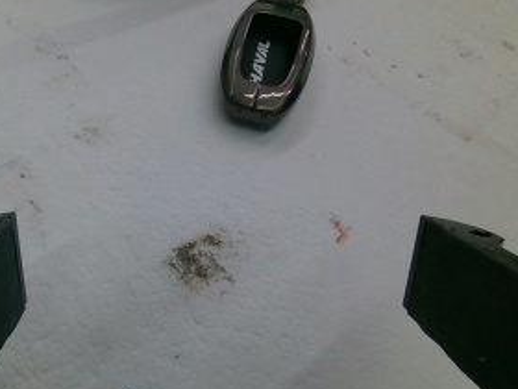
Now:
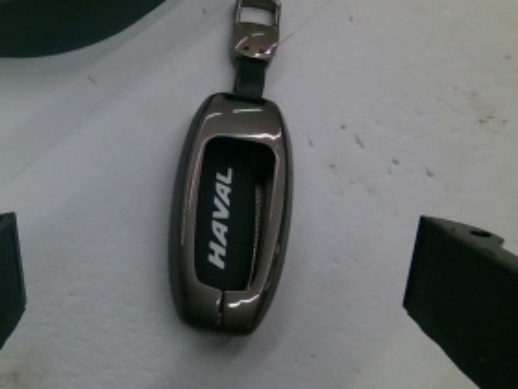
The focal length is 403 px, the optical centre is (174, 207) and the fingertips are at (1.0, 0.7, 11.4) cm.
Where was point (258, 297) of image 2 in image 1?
[285, 95]
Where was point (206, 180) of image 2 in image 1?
[250, 41]
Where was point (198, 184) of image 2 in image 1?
[246, 34]
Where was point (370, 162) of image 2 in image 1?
[374, 63]
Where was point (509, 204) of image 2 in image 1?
[483, 100]
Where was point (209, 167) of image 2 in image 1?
[254, 36]
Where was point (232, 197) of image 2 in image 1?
[268, 55]
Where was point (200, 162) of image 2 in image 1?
[248, 25]
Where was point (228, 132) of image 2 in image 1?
[269, 11]
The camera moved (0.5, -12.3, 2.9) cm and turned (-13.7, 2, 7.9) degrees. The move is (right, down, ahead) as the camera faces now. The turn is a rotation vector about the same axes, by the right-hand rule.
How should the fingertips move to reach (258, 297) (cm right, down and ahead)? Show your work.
Same point in image 1: (285, 95)
Lens distortion: small
Without the rotation = (285, 95) rotated by (13.7, -2, -7.9) degrees = (256, -32)
Shift in y = -32 - 297 = -329 px
Pixels from centre = -32 - 207 = -239 px
Depth = (focal length * move down - pixels from centre * move ahead) / shift = (403 * (-12.3) - (-239) * 2.9) / (-329) = (-4956.9 - (-693.1)) / (-329) = -4263.8 / (-329) = 13.0 cm
Right of the camera = (x - centre x) * depth / focal length = (258 - 174) * 13.0 / 403 = 2.7 cm
Down from the camera = (y - centre y) * depth / focal length = (297 - 207) * 13.0 / 403 = 2.9 cm
Offset = (right, down, depth) - fingertips = (2.7, 2.9, 13.0) - (1.0, 0.7, 11.4) = (1.7, 2.2, 1.6) cm
Would the fingertips close on that exact spot? no
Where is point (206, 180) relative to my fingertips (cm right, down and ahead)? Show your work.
Same point in image 1: (250, 41)
Lens distortion: small
Without the rotation = (250, 41) rotated by (13.7, -2, -7.9) degrees = (211, -95)
Shift in y = -95 - 180 = -275 px
Pixels from centre = -95 - 207 = -302 px
Depth = (focal length * move down - pixels from centre * move ahead) / shift = (403 * (-12.3) - (-302) * 2.9) / (-275) = (-4956.9 - (-875.8)) / (-275) = -4081.1 / (-275) = 14.8 cm
Right of the camera = (x - centre x) * depth / focal length = (206 - 174) * 14.8 / 403 = 1.2 cm
Down from the camera = (y - centre y) * depth / focal length = (180 - 207) * 14.8 / 403 = -1.0 cm
Offset = (right, down, depth) - fingertips = (1.2, -1.0, 14.8) - (1.0, 0.7, 11.4) = (0.2, -1.7, 3.4) cm
Would the fingertips close on that exact spot? no
